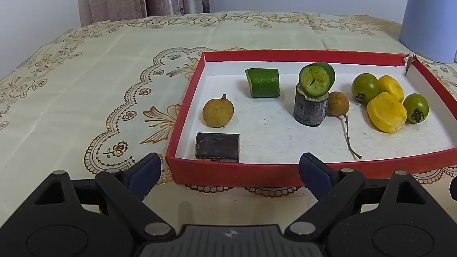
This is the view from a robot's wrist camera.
Which way in the image would the green cucumber chunk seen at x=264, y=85 need to slide to cover the green fruit seen at x=416, y=106, right or left?
(A) left (B) right

(B)

If the photo were rotated 180 degrees, which side would the green fruit seen at x=416, y=106 end up on, left or right?
(A) left (B) right

(A)

If a push sent the green cucumber chunk sliding toward the blue kettle, which direction would it head from the camera's viewpoint, right or left?
(A) right (B) left

(A)

Would `dist(the green fruit seen at x=416, y=106) > dist(the blue kettle)` evaluate to true, with dist measured from the camera?
(A) yes (B) no

(B)

Suppose the image is rotated 180 degrees. Which of the blue kettle or the green fruit seen at x=416, y=106 would end up nearer the bottom edge?
(A) the blue kettle (B) the green fruit

(A)

Does the blue kettle come after or before the image centre in a left-to-right scan?
(A) before (B) after

(B)

